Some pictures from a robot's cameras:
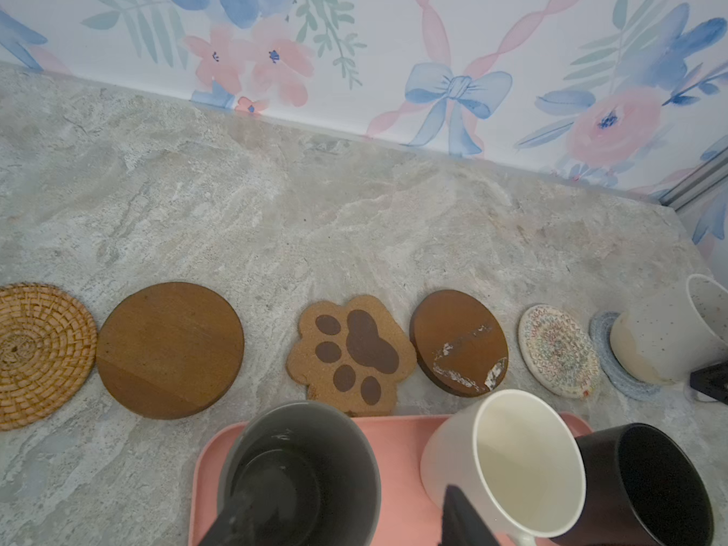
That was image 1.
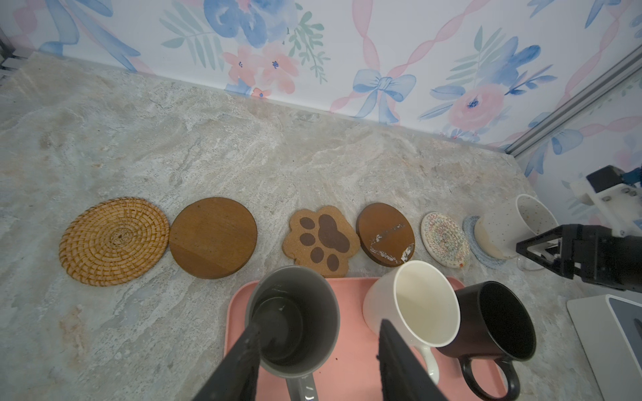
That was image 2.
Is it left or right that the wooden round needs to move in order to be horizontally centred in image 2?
Right.
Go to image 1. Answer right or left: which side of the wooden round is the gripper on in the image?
Right.
